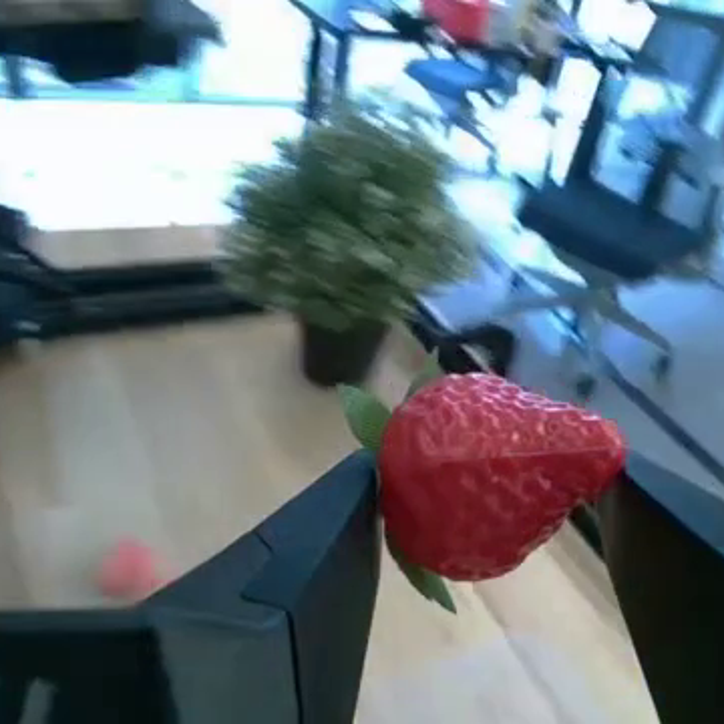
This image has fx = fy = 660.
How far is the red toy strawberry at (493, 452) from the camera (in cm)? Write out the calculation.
Actual size ≈ 2.9 cm
Endpoints: (469, 374), (526, 556)
Size in the image = √((526 − 469)² + (556 − 374)²) = 191 px
Depth = focal length × actual size / size in the image = 660 × 2.9 / 191 = 10.0 cm
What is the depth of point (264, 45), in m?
3.020
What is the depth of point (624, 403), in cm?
221.4
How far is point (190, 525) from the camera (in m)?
0.399
